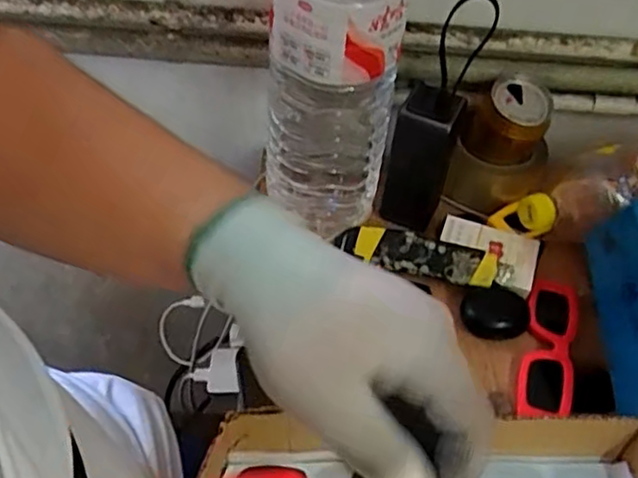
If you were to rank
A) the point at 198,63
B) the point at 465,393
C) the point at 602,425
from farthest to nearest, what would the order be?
the point at 198,63 > the point at 602,425 > the point at 465,393

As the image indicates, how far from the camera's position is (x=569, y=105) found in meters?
0.666

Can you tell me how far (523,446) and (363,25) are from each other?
0.310 metres

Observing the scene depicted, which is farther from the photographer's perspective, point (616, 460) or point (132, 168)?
point (616, 460)

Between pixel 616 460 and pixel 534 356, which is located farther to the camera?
pixel 534 356

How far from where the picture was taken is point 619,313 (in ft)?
1.605

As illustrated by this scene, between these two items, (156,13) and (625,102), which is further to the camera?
(625,102)

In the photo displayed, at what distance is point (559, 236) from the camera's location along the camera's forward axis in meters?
0.635

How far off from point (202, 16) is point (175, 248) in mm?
362

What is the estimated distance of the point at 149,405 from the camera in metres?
0.509

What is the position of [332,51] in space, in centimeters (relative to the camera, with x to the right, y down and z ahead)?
(1.0, -13.3, 46.8)

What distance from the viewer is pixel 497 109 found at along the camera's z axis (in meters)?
0.595

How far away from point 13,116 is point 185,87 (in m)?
0.334

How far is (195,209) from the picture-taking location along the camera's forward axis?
28.6 centimetres

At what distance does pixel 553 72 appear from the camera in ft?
2.075

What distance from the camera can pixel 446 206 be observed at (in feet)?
2.152

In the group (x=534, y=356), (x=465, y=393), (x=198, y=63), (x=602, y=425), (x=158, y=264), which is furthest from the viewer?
(x=198, y=63)

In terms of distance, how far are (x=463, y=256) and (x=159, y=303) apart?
47.6 cm

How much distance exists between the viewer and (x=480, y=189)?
2.194 feet

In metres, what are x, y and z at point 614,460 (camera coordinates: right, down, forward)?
(0.216, 0.162, 0.467)

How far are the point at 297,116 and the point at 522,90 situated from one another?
224mm

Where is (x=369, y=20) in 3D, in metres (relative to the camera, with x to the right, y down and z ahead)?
(0.035, -0.149, 0.449)
